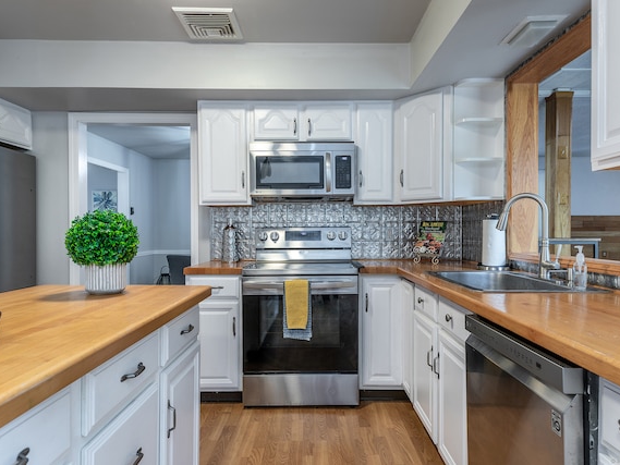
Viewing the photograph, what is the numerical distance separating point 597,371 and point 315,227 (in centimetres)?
238

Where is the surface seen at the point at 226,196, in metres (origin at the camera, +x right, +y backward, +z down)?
(-0.59, -2.80, -0.26)

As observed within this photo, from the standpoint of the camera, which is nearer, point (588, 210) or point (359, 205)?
point (359, 205)

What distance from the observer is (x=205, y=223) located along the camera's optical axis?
10.4 ft

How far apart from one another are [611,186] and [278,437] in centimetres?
593

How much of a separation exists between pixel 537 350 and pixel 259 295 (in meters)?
1.74

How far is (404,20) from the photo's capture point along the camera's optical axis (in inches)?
89.8

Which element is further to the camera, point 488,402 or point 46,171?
point 46,171

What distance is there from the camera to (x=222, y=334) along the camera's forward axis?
2.57 meters

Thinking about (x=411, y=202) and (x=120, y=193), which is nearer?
(x=411, y=202)

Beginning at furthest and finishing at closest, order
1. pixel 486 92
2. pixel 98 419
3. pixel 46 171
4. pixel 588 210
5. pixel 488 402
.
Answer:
pixel 588 210 → pixel 46 171 → pixel 486 92 → pixel 488 402 → pixel 98 419

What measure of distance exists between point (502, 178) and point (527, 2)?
1115mm

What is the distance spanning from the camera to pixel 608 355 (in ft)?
2.47

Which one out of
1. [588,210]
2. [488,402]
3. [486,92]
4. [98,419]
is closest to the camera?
[98,419]

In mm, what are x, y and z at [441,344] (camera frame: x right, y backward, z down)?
(616, -1817, 524)

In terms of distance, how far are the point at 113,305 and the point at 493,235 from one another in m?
1.97

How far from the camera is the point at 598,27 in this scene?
120 cm

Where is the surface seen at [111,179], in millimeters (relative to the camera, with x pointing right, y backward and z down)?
(-3205, -6409, -864)

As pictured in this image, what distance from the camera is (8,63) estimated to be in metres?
2.57

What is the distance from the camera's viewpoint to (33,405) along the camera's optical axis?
645mm

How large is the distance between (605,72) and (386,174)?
1672mm

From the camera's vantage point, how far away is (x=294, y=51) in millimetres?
2596

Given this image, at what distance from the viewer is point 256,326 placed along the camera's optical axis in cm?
249
